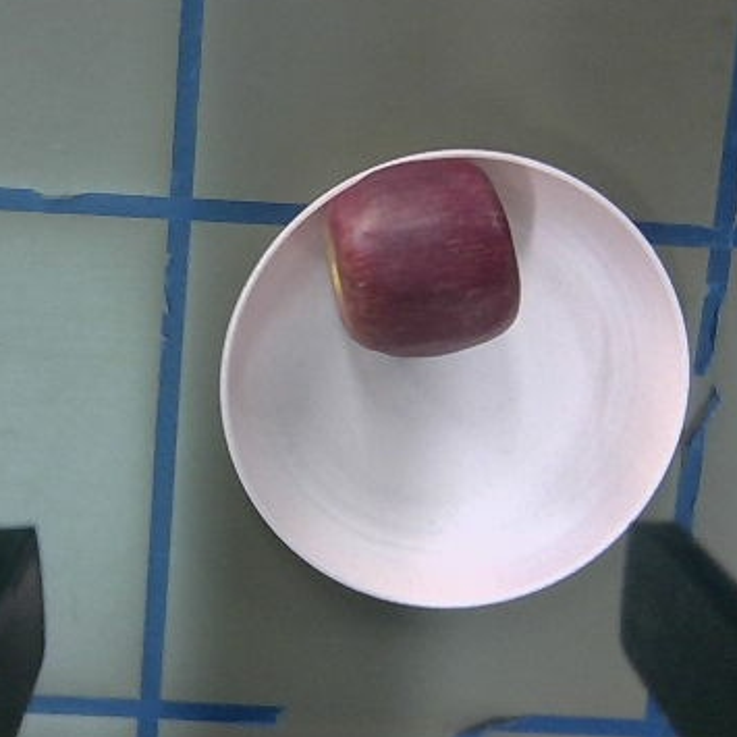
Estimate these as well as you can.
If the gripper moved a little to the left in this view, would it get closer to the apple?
no
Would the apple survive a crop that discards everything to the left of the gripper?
yes
